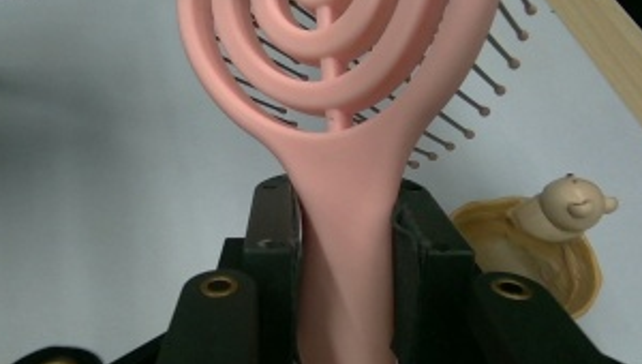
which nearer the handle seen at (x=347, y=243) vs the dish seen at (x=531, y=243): handle
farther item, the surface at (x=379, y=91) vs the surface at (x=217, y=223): surface at (x=217, y=223)
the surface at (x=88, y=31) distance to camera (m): 0.362
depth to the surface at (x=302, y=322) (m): 0.088
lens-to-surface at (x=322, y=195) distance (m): 0.088
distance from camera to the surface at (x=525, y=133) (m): 0.357
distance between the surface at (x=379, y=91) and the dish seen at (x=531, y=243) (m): 0.207
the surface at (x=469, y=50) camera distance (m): 0.075
